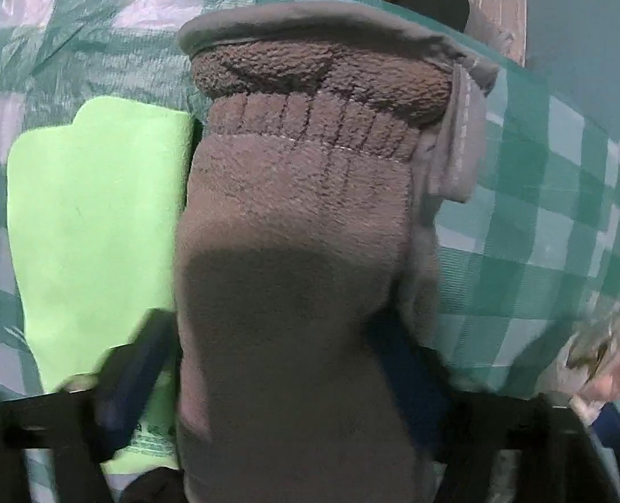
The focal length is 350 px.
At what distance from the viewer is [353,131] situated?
0.311ft

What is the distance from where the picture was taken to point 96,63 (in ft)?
0.31

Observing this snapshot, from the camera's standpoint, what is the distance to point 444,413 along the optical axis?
7.5cm

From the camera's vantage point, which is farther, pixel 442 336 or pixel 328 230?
pixel 442 336

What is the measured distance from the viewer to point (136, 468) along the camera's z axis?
131mm

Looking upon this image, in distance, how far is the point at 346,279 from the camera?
0.10m

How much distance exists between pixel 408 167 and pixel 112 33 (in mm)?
115

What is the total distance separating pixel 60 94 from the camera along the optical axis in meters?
0.09

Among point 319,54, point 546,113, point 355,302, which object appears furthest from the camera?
point 546,113

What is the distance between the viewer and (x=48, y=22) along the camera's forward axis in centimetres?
8.5

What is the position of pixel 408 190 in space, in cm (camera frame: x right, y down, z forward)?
(3.0, -1.8, 10.1)

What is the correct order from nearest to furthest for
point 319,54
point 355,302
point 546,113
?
point 319,54 → point 355,302 → point 546,113

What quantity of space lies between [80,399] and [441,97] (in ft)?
0.41

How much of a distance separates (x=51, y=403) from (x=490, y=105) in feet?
0.61

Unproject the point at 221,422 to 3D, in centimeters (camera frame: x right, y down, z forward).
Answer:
(-3.0, 6.2, 11.2)

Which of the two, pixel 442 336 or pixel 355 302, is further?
pixel 442 336

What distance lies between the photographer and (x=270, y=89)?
0.09m

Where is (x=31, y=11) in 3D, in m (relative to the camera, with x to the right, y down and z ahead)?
(-0.112, -0.097, 0.081)

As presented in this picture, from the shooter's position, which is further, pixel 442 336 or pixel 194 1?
pixel 442 336

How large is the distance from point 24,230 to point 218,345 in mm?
88

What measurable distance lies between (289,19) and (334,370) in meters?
0.11

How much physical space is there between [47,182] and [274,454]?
0.13 meters

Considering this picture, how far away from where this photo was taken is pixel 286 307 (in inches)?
4.05
